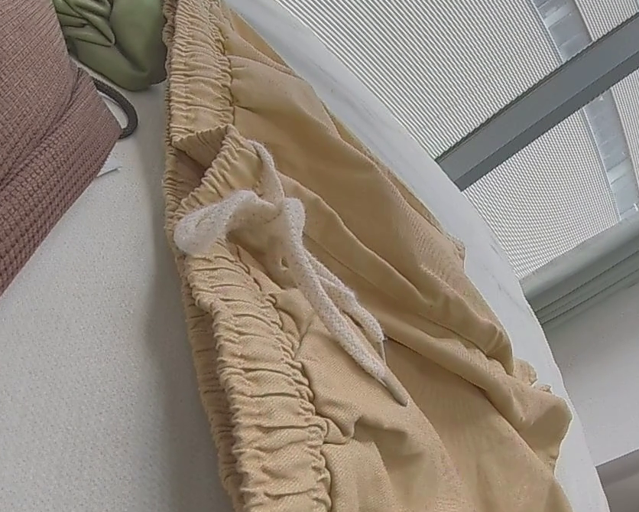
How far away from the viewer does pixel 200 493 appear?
0.094 meters

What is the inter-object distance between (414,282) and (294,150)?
0.088 m

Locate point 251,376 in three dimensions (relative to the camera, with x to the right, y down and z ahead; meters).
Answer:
(-0.017, 0.030, 0.095)

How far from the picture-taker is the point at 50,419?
0.075m

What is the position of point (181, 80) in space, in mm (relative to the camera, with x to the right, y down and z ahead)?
(-58, -79, 166)

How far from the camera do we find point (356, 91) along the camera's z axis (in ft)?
2.786

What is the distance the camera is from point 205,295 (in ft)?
0.354

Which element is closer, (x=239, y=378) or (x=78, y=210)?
(x=239, y=378)

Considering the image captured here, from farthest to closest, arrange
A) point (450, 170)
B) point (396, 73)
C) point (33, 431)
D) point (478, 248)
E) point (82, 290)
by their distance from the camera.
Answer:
point (450, 170) > point (396, 73) > point (478, 248) > point (82, 290) > point (33, 431)

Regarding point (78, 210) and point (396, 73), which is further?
point (396, 73)

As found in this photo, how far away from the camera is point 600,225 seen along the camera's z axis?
67.13 inches

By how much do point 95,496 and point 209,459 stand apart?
3.8cm

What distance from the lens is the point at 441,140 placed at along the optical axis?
149.0 cm

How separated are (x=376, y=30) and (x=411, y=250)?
47.23 inches

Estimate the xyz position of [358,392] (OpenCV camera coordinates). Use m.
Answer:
(0.013, 0.042, 0.120)

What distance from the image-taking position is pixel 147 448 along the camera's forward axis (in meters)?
0.091

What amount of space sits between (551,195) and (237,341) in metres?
1.811

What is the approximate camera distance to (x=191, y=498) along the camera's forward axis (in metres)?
0.090

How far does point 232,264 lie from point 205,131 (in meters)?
0.062

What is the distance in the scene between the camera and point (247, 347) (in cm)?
10.1

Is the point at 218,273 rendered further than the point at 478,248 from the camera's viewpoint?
No

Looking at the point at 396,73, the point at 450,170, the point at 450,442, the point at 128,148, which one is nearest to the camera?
the point at 128,148

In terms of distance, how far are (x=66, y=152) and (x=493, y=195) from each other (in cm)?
166.0
